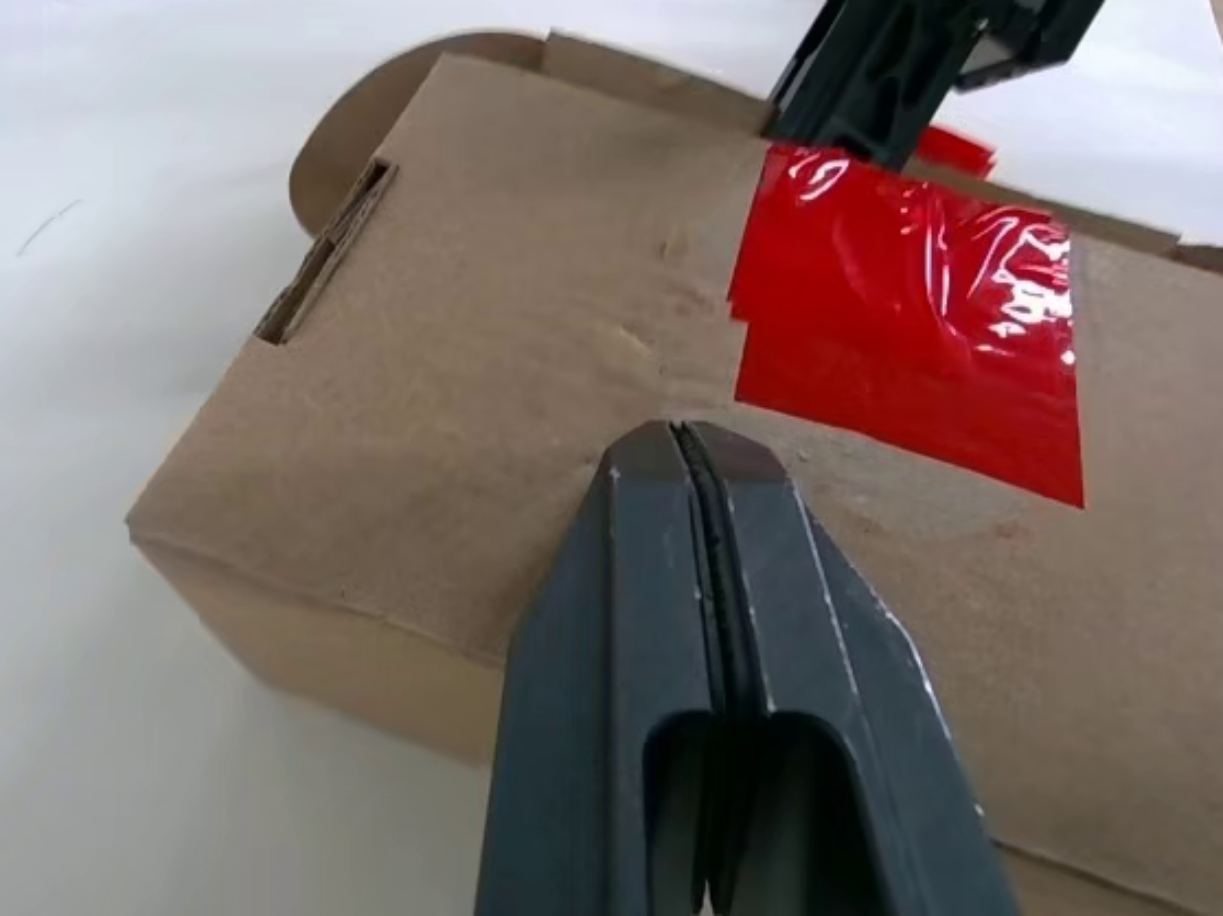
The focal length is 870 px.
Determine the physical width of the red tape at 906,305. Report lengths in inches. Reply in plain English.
To grasp the red tape at 906,305, the gripper must open about 2 inches.
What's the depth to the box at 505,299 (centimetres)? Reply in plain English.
Measured from the camera, the box at 505,299 is 11 centimetres away.
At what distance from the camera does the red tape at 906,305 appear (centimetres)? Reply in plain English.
In this image, the depth of the red tape at 906,305 is roughly 12 centimetres.
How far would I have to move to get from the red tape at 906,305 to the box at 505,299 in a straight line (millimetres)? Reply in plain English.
The real-world distance between the red tape at 906,305 and the box at 505,299 is approximately 55 millimetres.
